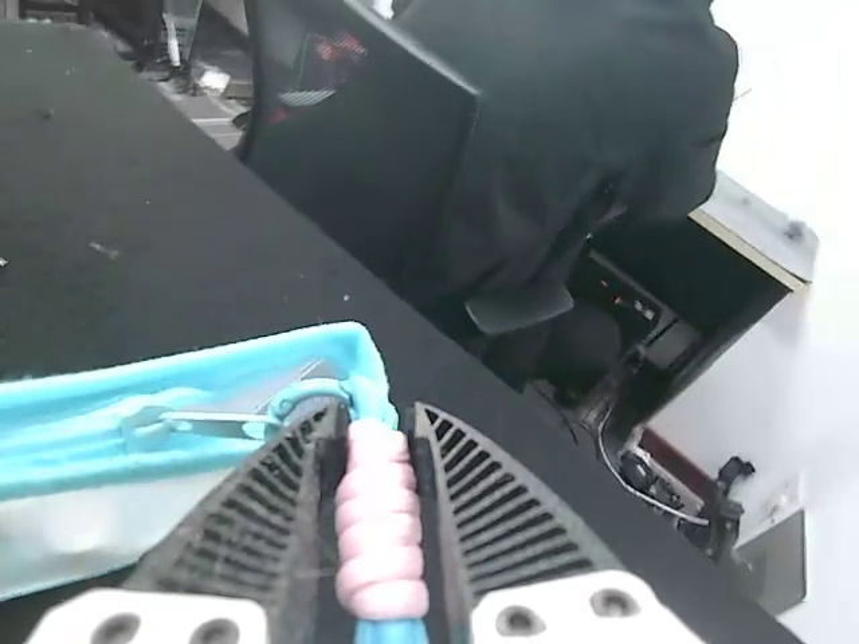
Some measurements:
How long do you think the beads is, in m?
Around 0.038 meters, longest side.
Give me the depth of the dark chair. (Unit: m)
I'd estimate 0.671 meters.
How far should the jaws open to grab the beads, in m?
0.015 meters
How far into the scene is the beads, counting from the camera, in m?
It's roughly 0.113 meters from the lens.
